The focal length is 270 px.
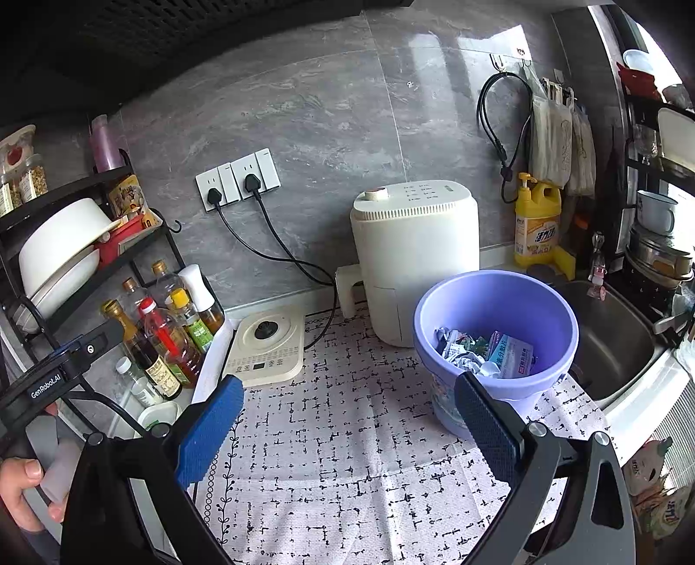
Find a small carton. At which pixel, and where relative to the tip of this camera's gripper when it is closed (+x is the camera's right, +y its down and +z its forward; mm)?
[512,357], offset (209, 39, 158)

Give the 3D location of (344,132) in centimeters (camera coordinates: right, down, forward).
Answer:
(-0.5, -33.1, 46.1)

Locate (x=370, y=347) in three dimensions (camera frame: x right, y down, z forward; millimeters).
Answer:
(45, 93, 501)

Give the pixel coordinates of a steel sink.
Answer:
(608,343)

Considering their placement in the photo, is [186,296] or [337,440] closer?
[337,440]

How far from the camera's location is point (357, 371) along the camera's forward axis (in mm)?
459

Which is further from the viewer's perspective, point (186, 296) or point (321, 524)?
point (186, 296)

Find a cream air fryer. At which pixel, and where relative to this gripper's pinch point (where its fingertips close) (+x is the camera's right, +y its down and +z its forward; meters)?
[412, 257], offset (0.091, -0.094, 0.235)

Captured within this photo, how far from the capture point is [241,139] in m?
0.443

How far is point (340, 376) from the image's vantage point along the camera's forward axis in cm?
45.9

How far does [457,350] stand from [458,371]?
3.61 inches

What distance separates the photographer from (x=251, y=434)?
1.263ft

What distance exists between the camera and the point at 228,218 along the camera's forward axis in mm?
529

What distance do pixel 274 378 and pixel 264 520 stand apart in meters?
0.253

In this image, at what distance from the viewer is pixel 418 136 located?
47.2 centimetres

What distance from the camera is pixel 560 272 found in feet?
1.708

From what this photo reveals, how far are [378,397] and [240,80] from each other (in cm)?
65.2

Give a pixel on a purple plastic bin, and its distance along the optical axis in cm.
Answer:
(494, 304), 33.9 cm

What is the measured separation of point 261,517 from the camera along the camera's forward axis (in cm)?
25.8

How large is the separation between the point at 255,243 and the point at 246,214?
0.234 ft

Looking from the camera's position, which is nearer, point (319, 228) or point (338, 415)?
point (338, 415)

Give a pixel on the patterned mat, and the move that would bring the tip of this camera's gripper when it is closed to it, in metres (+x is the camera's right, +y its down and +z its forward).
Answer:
(348, 435), offset (0.000, 0.165, 0.228)
